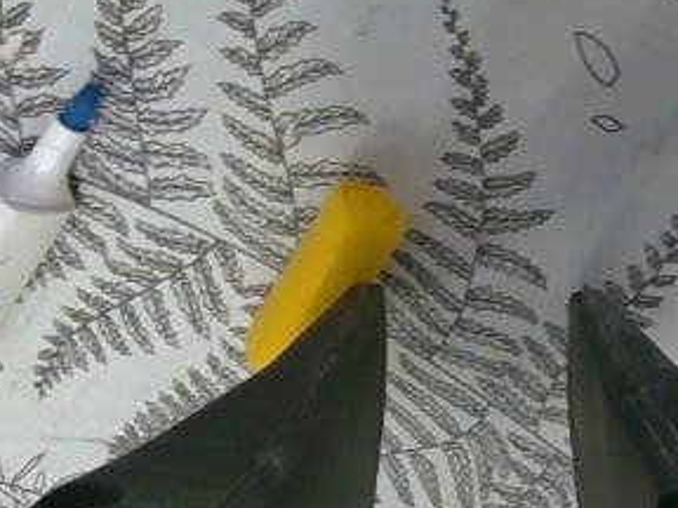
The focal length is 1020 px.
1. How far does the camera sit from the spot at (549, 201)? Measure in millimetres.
I'd estimate 144 mm.
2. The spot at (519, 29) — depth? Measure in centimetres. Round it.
The camera is 14 cm from the spot at (519, 29).
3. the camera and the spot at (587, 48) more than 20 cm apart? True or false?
False
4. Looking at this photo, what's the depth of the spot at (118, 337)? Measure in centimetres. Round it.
17 cm, roughly.
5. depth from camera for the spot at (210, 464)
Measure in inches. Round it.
Estimated at 3 in.
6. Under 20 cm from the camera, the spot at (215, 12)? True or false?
True
